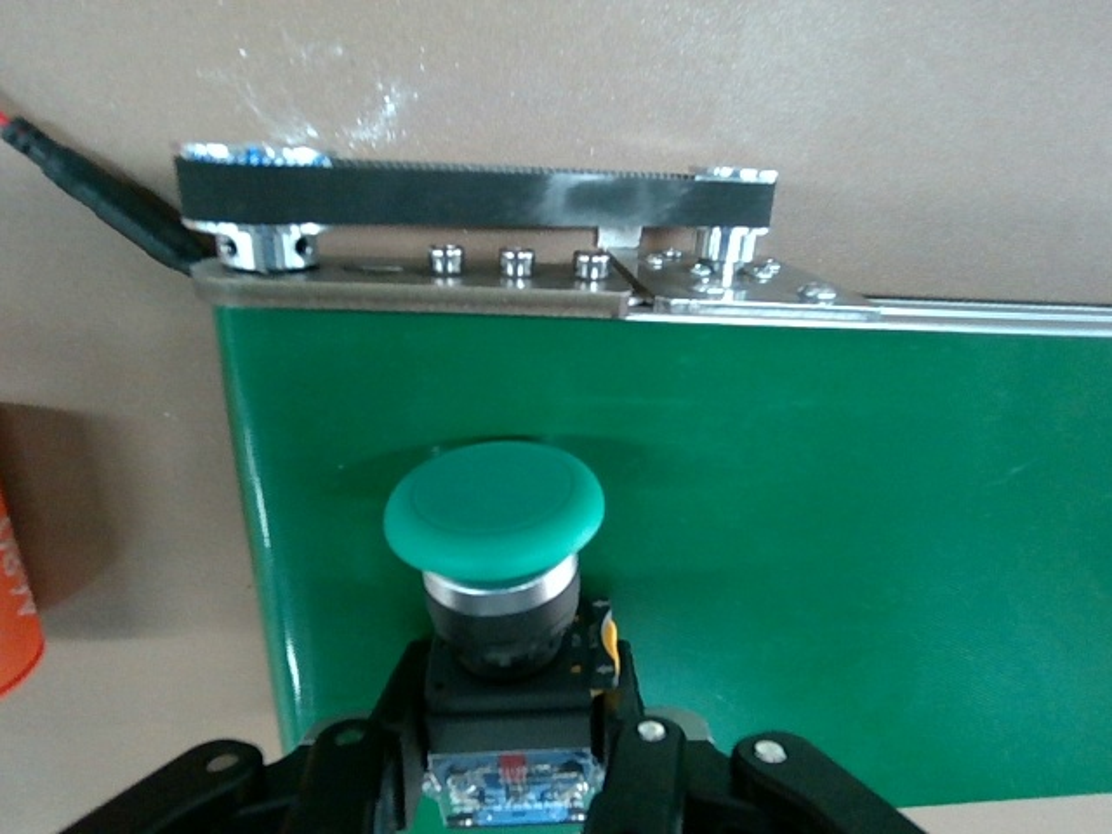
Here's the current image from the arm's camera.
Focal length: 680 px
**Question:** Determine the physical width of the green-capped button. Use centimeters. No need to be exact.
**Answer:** Roughly 4 centimetres

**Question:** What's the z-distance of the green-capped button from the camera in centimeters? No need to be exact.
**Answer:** Roughly 12 centimetres

